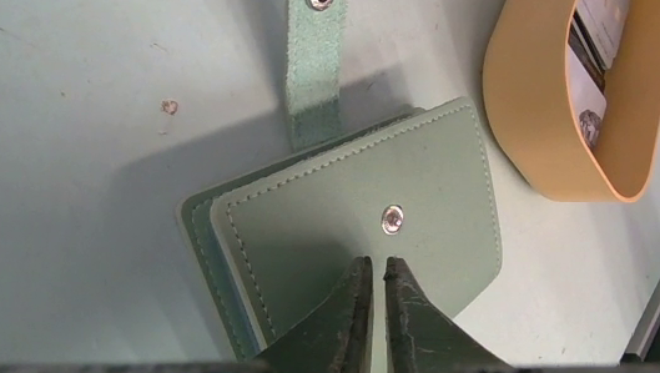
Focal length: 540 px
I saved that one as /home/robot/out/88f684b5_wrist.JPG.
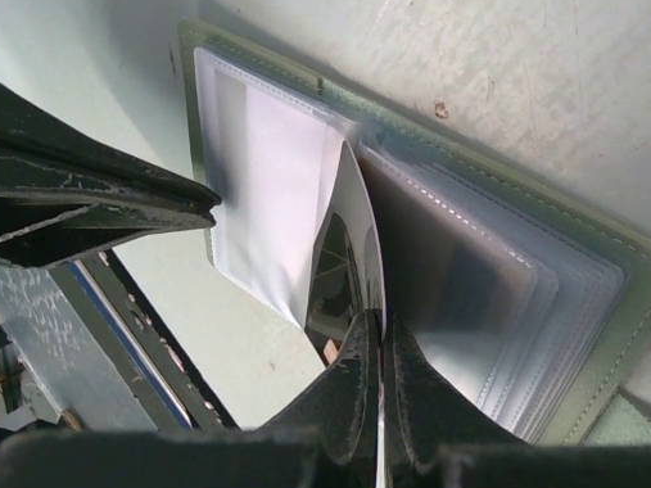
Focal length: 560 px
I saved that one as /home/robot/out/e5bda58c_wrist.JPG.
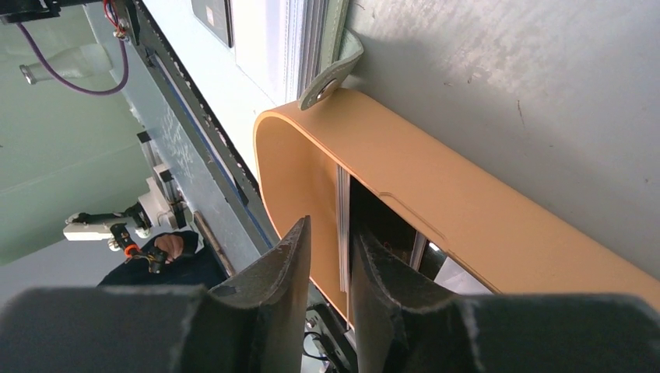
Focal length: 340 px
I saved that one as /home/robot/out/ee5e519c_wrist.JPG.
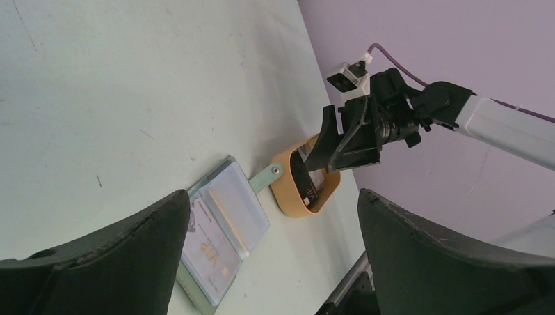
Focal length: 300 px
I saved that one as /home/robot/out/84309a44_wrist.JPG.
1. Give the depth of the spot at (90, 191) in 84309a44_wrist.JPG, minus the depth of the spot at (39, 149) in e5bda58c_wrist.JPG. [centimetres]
5.0 cm
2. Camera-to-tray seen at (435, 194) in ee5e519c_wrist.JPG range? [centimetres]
10.3 cm
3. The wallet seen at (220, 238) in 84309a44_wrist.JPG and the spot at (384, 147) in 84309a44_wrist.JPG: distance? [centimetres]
59.7 cm
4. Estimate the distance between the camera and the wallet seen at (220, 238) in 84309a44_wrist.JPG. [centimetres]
30.8 cm
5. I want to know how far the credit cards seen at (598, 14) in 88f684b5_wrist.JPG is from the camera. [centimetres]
28.2 cm
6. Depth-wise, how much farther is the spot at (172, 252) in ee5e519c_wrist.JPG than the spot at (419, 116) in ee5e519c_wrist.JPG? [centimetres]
88.8 cm
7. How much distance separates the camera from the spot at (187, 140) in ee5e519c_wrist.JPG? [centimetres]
48.9 cm
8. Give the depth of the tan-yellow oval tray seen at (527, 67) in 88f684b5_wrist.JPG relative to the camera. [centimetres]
20.8 cm
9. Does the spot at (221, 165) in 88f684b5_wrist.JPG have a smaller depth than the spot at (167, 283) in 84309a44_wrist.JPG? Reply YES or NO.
NO
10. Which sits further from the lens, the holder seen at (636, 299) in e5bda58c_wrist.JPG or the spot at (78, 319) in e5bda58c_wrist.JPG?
the spot at (78, 319) in e5bda58c_wrist.JPG
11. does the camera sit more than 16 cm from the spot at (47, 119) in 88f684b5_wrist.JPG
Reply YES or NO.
NO
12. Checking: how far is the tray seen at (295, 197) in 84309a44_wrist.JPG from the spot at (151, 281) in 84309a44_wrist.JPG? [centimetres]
31.7 cm
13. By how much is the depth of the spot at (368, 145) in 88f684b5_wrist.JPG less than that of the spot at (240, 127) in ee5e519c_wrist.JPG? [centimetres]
15.1 cm
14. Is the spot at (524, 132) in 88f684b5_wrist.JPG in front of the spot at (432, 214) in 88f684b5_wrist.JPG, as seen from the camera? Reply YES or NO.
NO
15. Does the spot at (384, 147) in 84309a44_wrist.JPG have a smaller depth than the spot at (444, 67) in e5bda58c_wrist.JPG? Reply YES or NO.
NO
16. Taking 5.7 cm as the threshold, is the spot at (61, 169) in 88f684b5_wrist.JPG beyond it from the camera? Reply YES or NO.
YES
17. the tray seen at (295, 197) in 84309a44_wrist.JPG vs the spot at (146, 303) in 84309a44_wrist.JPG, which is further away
the tray seen at (295, 197) in 84309a44_wrist.JPG
